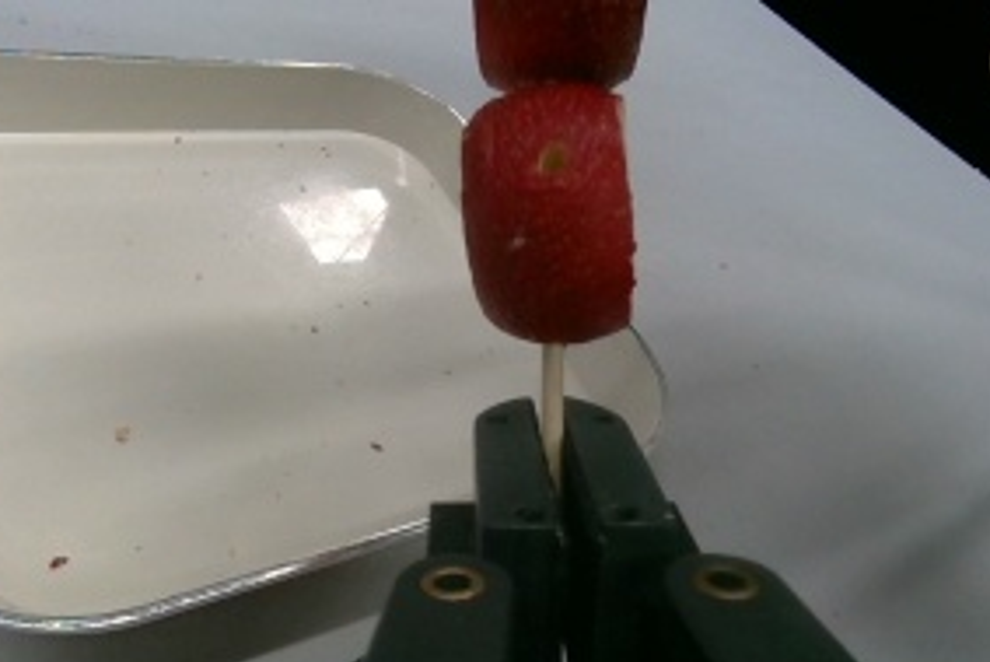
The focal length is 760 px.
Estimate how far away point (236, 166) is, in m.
0.204
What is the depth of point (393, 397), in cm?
16.9
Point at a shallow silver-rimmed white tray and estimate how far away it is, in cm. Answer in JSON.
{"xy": [183, 362], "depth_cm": 15.7}
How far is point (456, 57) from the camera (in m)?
0.294
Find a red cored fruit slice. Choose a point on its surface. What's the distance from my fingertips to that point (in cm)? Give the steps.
Where the fingertips would meet: pixel (530, 471), depth: about 11.4 cm
Red cored fruit slice: pixel (543, 180), depth: about 7.6 cm
Ahead = object depth - fingertip depth = 7.6 - 11.4 = -3.8 cm
Right of the fingertips: about -0.2 cm
Down from the fingertips: about -3.2 cm
Straight-line distance = sqrt(ahead^2 + right^2 + down^2) = sqrt((-3.8)^2 + (-0.2)^2 + (-3.2)^2) = 5.0 cm
